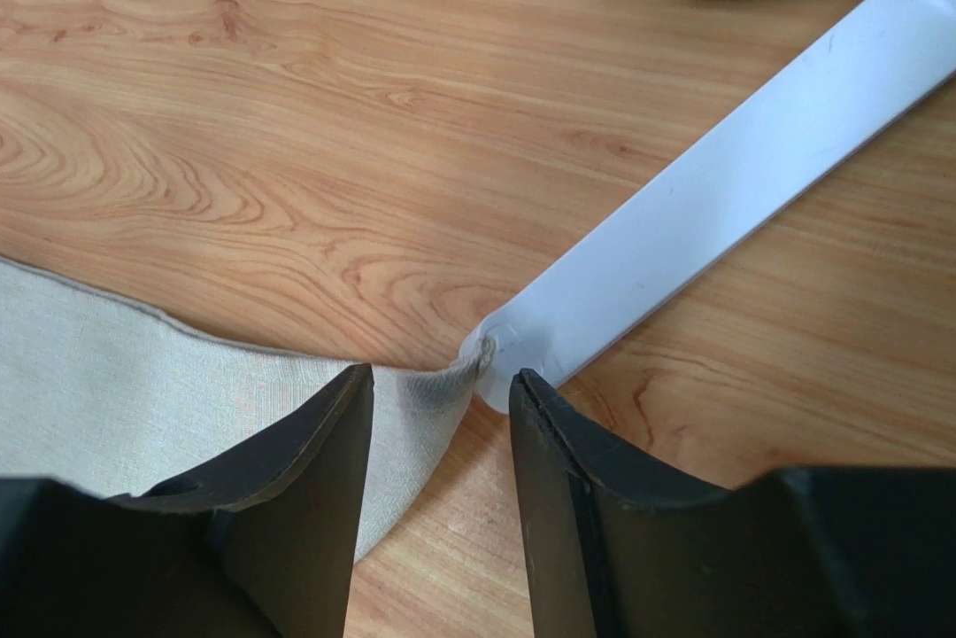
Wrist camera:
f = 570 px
State the distance between the gripper fingertips and the cloth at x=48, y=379. A rough figure will do.
Approximately 9 inches
